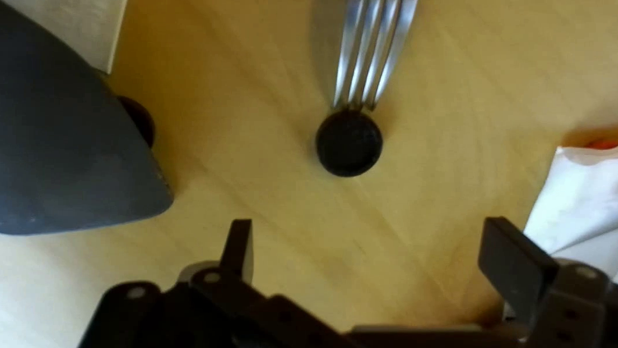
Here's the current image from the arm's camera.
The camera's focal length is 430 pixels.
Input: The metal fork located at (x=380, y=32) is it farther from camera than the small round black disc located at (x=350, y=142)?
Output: no
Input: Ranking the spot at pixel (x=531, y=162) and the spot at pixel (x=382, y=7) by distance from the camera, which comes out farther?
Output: The spot at pixel (x=531, y=162) is further away.
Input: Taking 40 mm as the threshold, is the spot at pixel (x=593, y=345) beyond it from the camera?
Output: yes
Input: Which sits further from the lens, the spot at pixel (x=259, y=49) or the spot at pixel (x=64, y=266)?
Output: It would be the spot at pixel (x=64, y=266).
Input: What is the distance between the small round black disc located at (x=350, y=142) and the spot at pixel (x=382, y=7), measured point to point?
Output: I get 60 mm.
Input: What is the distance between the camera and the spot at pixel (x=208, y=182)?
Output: It's 207 mm away.
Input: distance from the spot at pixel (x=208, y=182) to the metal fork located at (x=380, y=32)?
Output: 105 mm or so.
